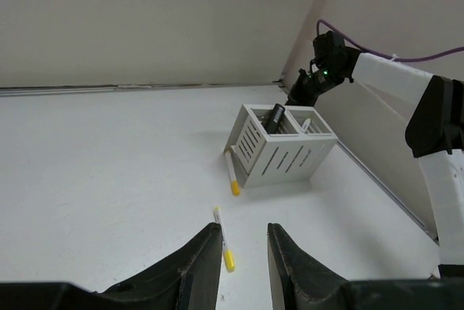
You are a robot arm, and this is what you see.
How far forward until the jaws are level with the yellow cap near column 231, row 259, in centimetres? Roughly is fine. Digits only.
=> 16
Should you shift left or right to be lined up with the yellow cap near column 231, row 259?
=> left
